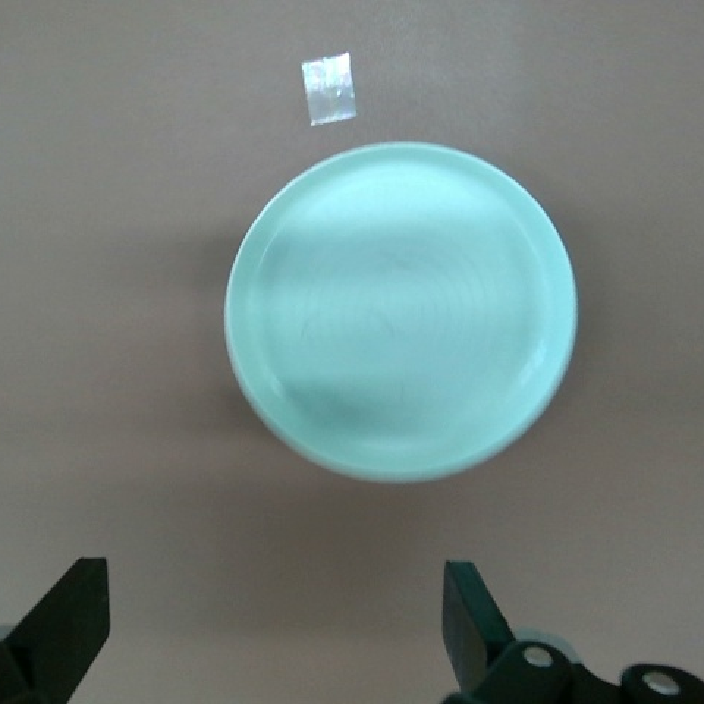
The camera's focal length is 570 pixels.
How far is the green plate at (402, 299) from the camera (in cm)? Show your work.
True size ≈ 18.2 cm
Opposite edges: (278, 435), (524, 189)
Size in the image = √((524 − 278)² + (435 − 189)²) = 348 px
Depth = focal length × true size ÷ size in the image = 570 × 18.2 ÷ 348 = 29.8 cm
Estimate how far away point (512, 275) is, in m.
0.29
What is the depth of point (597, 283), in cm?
29.0
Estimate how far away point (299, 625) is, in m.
0.38
